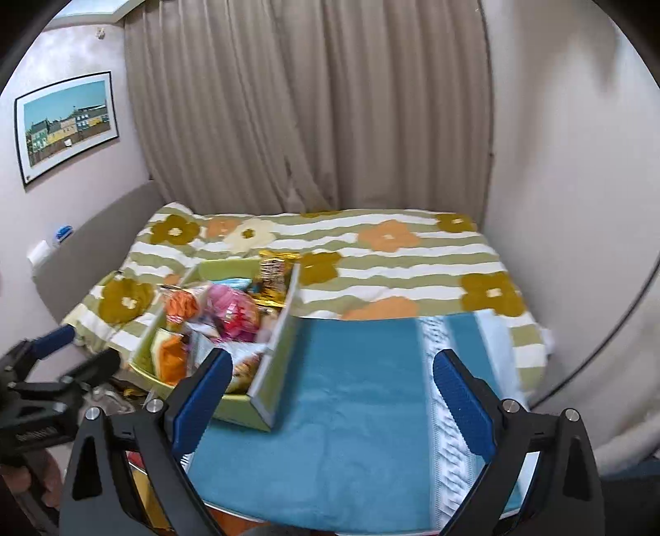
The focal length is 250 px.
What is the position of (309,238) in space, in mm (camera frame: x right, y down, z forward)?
(-99, -201, 1186)

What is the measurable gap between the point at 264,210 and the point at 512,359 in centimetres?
153.8

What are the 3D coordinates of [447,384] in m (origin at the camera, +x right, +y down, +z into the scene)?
(0.055, 0.048, 0.103)

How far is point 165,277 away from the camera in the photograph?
3.133 feet

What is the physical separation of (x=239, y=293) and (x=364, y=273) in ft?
1.950

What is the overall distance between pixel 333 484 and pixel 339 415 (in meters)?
0.119

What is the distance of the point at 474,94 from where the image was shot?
888 mm

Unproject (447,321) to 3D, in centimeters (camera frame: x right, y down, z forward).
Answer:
(25.1, 8.6, 50.0)

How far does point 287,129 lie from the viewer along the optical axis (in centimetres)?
113.6

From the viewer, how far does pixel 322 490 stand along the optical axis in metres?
0.269

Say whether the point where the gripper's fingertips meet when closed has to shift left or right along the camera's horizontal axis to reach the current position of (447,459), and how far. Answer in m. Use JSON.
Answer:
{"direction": "right", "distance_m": 0.174}

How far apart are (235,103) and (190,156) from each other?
0.445 meters

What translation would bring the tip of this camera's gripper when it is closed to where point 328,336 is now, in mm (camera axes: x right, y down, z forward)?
(-5, 73, 370)

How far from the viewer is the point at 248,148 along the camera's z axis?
1.277 meters

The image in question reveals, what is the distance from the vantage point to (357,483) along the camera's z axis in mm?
273

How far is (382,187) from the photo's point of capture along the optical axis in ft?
4.427

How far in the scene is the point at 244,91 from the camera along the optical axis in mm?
1004

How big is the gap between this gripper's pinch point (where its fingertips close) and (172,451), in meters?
0.092

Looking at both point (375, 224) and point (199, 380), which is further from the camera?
point (375, 224)

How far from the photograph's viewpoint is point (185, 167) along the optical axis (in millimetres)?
1300

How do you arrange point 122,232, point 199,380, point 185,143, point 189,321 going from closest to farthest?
point 199,380, point 189,321, point 122,232, point 185,143

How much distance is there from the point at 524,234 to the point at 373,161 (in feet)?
2.823

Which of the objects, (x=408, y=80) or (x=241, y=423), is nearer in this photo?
(x=241, y=423)

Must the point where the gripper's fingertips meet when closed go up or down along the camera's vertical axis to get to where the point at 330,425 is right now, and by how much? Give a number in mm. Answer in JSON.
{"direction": "down", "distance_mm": 190}

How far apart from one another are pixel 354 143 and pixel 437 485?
4.592 ft

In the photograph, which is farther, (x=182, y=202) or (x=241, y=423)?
(x=182, y=202)

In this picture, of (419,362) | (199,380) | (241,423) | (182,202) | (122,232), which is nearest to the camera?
(199,380)
